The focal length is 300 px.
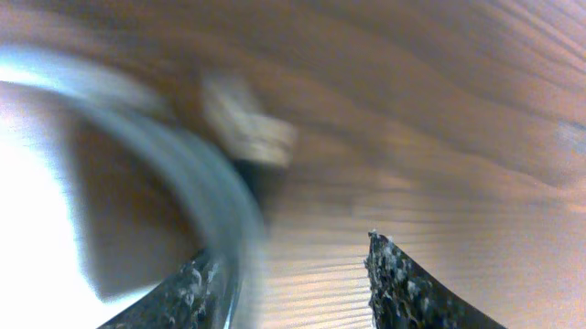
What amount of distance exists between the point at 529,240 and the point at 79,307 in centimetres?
23.9

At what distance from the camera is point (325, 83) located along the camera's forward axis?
3.97 inches

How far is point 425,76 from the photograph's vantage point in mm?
119

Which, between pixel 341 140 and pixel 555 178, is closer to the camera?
pixel 341 140

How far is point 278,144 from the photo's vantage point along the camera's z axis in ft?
0.324

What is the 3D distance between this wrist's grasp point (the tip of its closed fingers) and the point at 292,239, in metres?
0.017

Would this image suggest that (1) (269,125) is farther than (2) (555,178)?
No

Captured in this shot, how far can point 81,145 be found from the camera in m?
0.075

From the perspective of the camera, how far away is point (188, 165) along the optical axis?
88 mm

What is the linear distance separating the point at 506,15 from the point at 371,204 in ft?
0.341

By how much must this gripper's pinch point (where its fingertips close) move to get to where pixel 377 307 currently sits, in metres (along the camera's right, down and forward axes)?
(0.025, 0.006, -0.010)

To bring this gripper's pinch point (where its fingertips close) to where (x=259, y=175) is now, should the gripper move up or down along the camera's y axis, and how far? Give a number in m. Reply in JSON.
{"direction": "up", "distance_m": 0.031}

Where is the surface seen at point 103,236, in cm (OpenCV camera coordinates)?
(-5.2, 2.0, 8.2)

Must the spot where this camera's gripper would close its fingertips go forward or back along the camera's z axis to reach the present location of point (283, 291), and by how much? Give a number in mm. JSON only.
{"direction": "forward", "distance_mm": 19}

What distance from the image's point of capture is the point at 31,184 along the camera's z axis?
7.3 centimetres

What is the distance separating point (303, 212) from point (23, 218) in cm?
8.0

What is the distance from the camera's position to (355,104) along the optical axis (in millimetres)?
108

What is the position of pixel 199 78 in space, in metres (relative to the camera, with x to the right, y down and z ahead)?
(-0.026, -0.024, 0.083)

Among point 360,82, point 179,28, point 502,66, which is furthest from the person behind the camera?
point 502,66

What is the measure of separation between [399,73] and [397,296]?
81 mm

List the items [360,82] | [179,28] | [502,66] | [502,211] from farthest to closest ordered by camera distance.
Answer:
1. [502,211]
2. [502,66]
3. [360,82]
4. [179,28]

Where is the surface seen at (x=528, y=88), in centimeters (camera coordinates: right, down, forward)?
(12.2, -3.8, 15.0)

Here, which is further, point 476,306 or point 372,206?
point 476,306

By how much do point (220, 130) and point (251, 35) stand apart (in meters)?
0.029

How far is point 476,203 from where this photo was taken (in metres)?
0.155

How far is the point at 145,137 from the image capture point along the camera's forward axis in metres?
0.081

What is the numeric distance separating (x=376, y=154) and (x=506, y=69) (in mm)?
83
